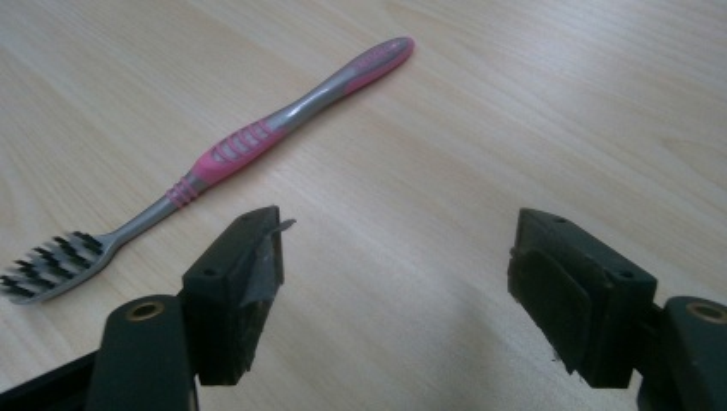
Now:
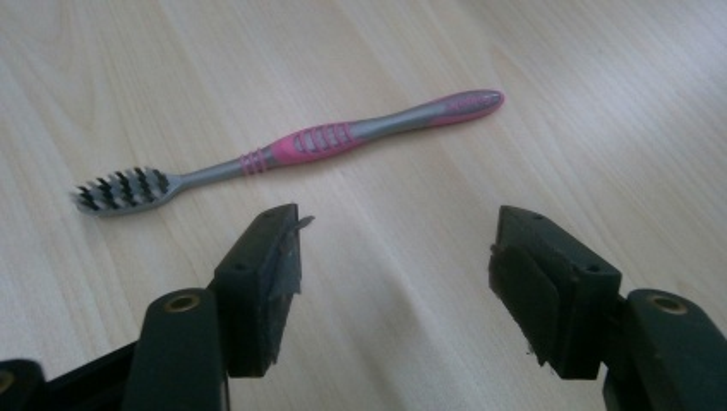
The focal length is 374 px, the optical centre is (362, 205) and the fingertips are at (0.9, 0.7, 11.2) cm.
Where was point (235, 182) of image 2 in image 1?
[172, 218]
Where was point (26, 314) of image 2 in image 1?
out of view
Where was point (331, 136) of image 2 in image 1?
[249, 137]
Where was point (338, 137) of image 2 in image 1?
[256, 135]
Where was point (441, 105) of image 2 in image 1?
[350, 68]
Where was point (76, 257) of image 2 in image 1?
[27, 353]
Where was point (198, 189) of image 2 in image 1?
[136, 239]
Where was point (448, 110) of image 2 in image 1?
[359, 70]
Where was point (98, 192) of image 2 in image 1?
[21, 275]
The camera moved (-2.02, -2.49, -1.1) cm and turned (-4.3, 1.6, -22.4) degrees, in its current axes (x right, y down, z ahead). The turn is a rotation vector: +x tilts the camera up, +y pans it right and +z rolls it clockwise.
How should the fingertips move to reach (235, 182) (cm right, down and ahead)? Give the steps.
In image 1: (172, 218)
Lens distortion: small
With the camera's turn undone = (172, 218) rotated by (4.3, -1.6, 22.4) degrees = (173, 113)
Parallax in y = 113 - 182 = -69 px
Pixels from centre = 113 - 205 = -92 px
Depth = (focal length × move down - pixels from centre × move ahead) / parallax = (374 × (-2.49) - (-92) × (-1.1)) / (-69) = (-931.26 - 101.2) / (-69) = -1032.46 / (-69) = 15.0 cm
Right of the camera = (x - centre x) × depth / focal length = (235 - 362) × 15.0 / 374 = -5.1 cm
Down from the camera = (y - centre y) × depth / focal length = (182 - 205) × 15.0 / 374 = -0.9 cm
From the fingertips = (right, down, depth) - fingertips = (-5.1, -0.9, 15.0) - (0.9, 0.7, 11.2) = (-6.0, -1.6, 3.8) cm
If I closed now, would that point be between the fingertips? no
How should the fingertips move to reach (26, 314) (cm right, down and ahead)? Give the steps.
In image 1: out of view, so can't triangulate
Estimated depth ≈ 12.2 cm
Right of the camera = (x - centre x) × depth / focal length = (26 - 362) × 12.2 / 374 = -11.0 cm
Down from the camera = (y - centre y) × depth / focal length = (314 - 205) × 12.2 / 374 = 3.6 cm
From the fingertips = (right, down, depth) - fingertips = (-11.0, 3.6, 12.2) - (0.9, 0.7, 11.2) = (-11.9, 2.9, 1.0) cm
If I closed now, would that point be between the fingertips? no
